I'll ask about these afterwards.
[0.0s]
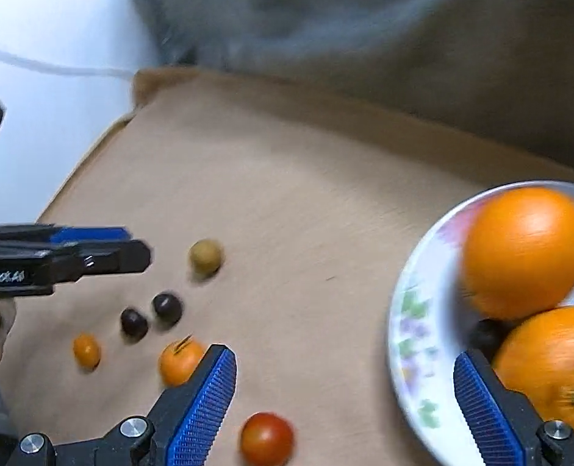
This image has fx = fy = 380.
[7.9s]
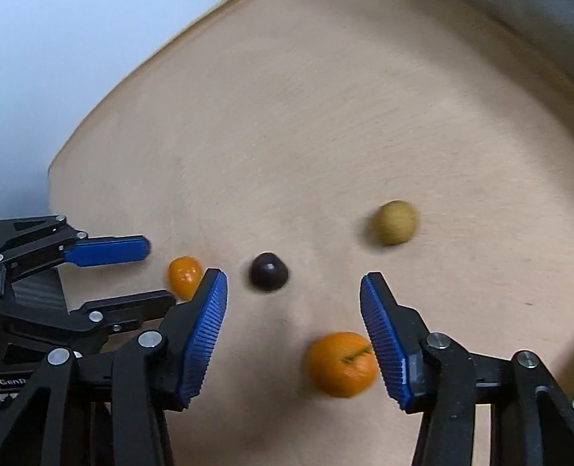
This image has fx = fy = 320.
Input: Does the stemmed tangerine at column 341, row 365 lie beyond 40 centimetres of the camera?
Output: nope
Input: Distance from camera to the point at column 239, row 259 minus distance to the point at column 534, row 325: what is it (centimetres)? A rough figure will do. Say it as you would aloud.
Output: six centimetres
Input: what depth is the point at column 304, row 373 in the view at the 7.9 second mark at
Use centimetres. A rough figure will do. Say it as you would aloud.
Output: seventeen centimetres
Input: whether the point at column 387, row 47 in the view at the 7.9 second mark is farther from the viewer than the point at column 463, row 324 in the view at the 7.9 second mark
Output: yep
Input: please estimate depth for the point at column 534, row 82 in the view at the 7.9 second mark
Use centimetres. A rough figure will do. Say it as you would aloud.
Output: fifteen centimetres
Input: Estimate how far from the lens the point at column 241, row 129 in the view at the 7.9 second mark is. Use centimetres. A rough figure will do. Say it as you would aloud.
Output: twenty-two centimetres
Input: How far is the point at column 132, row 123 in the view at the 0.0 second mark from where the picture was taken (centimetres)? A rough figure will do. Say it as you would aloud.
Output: forty-six centimetres
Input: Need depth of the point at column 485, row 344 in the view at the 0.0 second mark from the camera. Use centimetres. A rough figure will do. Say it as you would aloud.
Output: sixteen centimetres
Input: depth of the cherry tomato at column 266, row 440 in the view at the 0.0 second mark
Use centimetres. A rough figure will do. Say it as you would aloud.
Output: eighteen centimetres
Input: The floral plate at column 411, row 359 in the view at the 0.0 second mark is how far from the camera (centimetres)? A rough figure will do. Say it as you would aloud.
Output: seventeen centimetres
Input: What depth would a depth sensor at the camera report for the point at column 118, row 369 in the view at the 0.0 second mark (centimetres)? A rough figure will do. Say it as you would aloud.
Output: twenty-seven centimetres
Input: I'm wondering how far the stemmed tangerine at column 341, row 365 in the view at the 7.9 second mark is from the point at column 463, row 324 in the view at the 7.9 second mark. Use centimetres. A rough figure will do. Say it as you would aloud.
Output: seven centimetres
